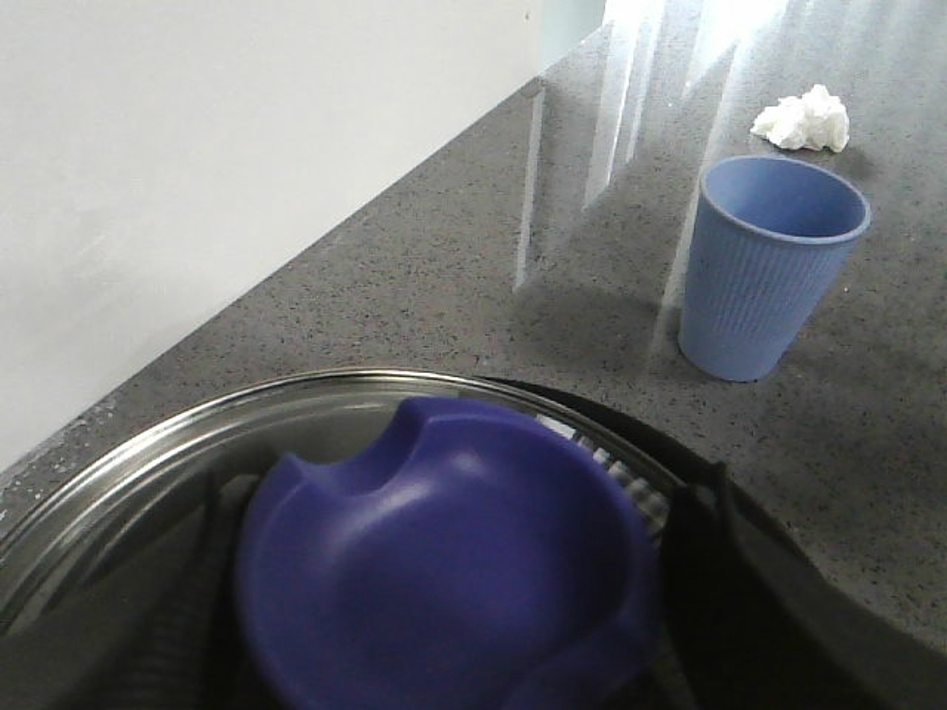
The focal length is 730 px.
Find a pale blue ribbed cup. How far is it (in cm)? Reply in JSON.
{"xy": [774, 281], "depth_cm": 35.9}
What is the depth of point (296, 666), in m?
0.086
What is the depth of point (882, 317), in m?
0.466
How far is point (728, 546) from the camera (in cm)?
8.7
